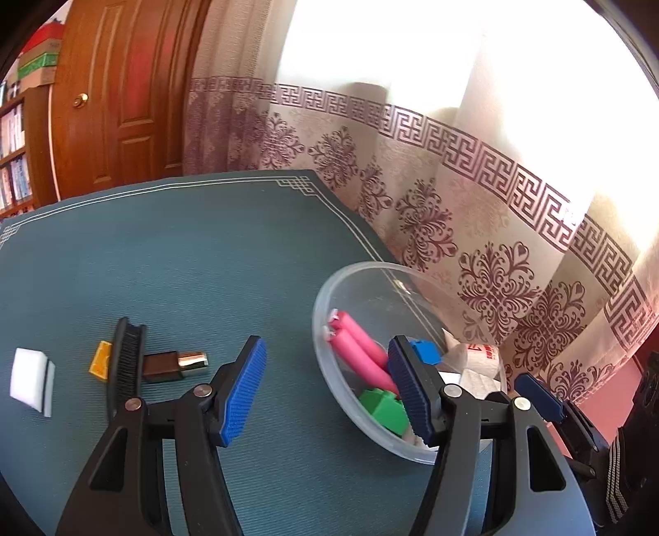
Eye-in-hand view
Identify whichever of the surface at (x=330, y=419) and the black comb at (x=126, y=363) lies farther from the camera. Looks like the surface at (x=330, y=419).
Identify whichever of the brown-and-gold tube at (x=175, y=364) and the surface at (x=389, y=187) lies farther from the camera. Looks like the surface at (x=389, y=187).
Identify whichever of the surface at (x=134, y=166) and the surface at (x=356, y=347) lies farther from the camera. Looks like the surface at (x=134, y=166).
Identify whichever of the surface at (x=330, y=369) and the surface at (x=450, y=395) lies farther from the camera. Looks like the surface at (x=330, y=369).
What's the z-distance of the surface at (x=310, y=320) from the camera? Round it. The depth is 25 centimetres.
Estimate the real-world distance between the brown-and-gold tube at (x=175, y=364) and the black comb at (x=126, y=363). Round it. About 4 centimetres.
